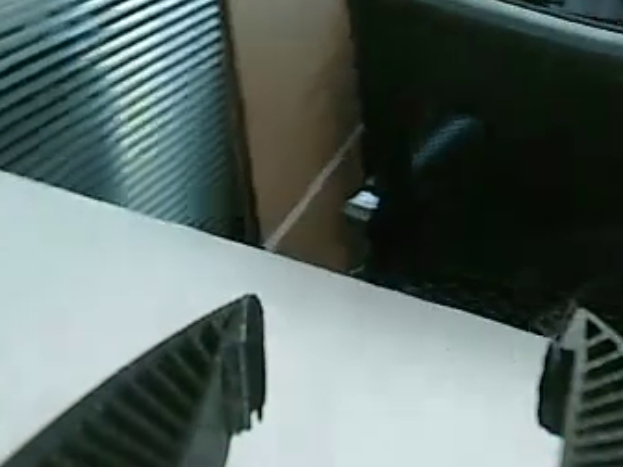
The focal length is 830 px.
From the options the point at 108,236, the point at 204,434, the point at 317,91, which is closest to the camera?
the point at 204,434

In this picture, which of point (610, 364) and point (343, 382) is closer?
point (610, 364)

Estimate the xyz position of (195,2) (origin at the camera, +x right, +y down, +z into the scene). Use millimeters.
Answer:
(-163, -325, 1165)

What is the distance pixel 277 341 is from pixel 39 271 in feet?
0.582

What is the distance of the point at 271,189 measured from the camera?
4.122ft

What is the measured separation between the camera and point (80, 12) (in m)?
0.994

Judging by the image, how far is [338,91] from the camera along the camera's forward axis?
141.5 cm

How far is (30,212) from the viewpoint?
0.632m

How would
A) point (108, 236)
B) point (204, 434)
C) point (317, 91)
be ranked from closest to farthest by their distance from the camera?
point (204, 434) < point (108, 236) < point (317, 91)

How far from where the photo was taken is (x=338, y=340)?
523 mm

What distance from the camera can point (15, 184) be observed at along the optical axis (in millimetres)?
663

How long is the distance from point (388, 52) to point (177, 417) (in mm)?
501

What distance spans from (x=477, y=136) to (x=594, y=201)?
0.093 meters

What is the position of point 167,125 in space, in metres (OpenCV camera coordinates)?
(-0.205, -0.155, 1.189)

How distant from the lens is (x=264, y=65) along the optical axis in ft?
3.827

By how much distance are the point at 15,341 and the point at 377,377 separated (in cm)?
22.2

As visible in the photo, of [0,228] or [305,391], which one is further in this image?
[0,228]

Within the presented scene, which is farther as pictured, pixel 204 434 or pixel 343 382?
pixel 343 382

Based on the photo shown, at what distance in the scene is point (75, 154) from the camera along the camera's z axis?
1052mm

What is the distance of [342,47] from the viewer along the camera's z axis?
1398 millimetres

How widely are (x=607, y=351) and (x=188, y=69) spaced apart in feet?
3.672

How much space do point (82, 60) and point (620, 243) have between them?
0.687 metres

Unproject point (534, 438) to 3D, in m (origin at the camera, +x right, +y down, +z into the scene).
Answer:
(0.122, 0.111, 0.461)
